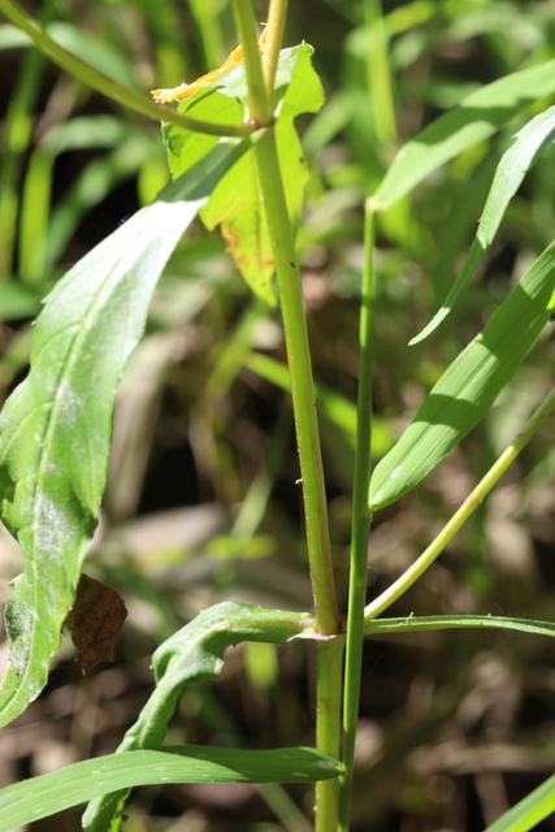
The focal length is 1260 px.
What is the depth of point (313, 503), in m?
0.210
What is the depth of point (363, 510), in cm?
20.8
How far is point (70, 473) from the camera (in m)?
0.182
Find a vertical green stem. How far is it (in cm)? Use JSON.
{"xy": [360, 521], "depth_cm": 20.8}
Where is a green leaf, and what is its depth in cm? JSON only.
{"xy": [243, 177], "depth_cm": 23.1}
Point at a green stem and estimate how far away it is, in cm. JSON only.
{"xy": [298, 381], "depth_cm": 20.3}
